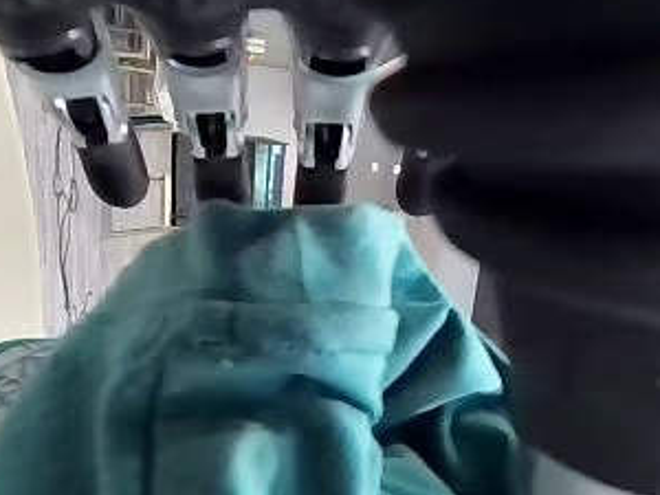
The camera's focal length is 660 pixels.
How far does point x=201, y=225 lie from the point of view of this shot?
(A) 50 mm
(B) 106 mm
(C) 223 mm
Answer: B
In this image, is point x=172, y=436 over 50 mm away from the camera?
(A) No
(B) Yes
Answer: B
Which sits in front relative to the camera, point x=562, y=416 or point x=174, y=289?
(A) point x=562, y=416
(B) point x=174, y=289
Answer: A
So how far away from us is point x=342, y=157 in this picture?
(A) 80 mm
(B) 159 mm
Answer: B
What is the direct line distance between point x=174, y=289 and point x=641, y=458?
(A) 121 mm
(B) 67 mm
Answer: B
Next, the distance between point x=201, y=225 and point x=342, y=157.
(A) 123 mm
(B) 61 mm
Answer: B
